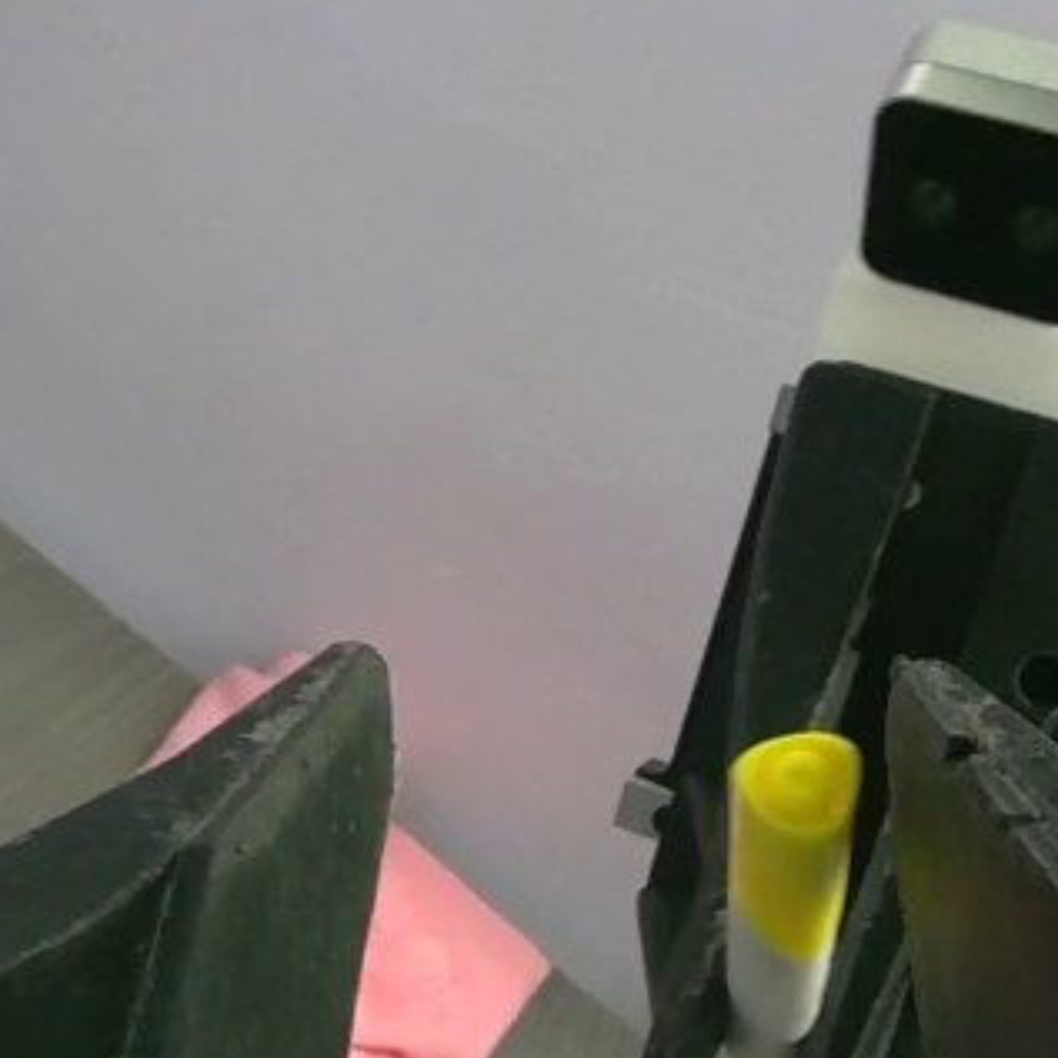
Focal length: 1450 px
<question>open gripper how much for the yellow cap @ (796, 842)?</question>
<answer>It's about 1.2 cm across.</answer>
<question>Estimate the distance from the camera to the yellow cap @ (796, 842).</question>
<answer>Roughly 14.1 cm.</answer>
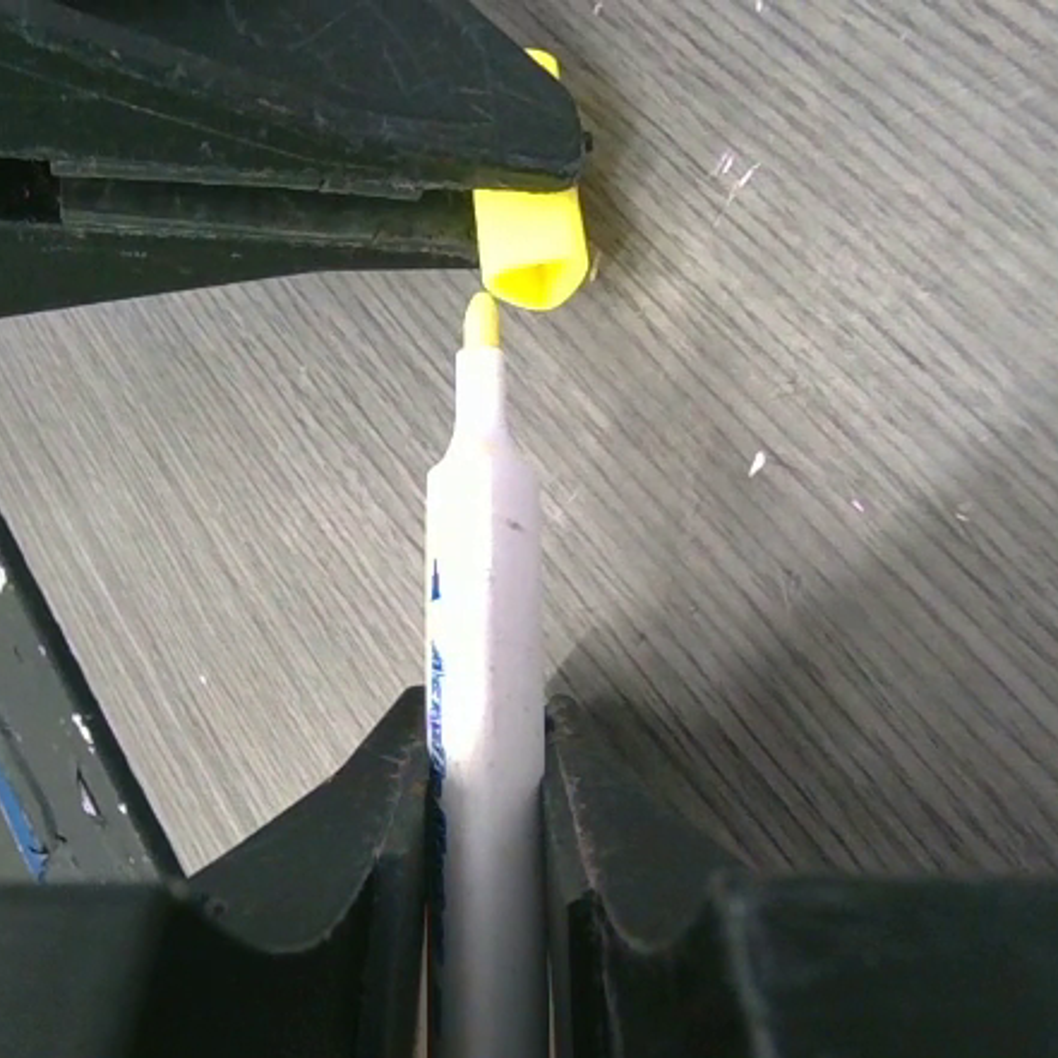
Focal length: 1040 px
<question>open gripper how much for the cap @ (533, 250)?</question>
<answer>It's about 1.3 cm across.</answer>
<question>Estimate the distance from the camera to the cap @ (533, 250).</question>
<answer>Roughly 12.3 cm.</answer>
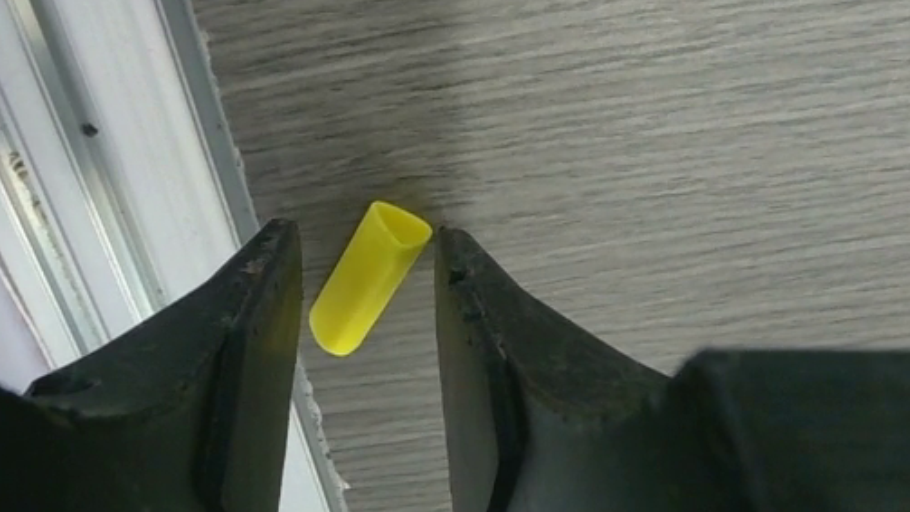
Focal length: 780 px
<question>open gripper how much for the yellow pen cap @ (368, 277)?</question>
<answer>It's about 1.3 cm across.</answer>
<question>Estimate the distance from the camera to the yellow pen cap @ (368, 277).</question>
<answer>Roughly 15.4 cm.</answer>
